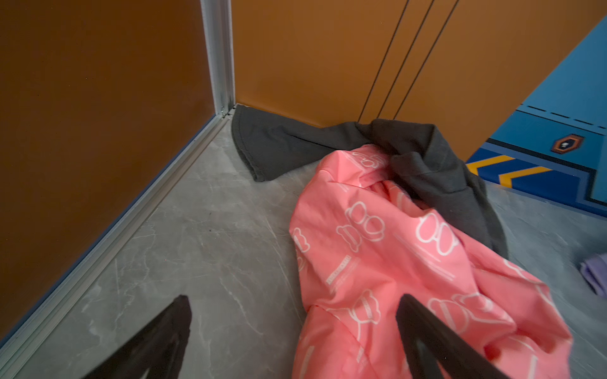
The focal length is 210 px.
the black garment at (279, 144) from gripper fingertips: 374 millimetres.
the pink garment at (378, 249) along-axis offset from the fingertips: 93 millimetres.
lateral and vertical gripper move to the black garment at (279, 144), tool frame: Left: 32 millimetres; down: 38 millimetres.
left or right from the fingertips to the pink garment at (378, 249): Right.
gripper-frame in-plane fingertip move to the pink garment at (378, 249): Right: 79 millimetres; down: 54 millimetres.
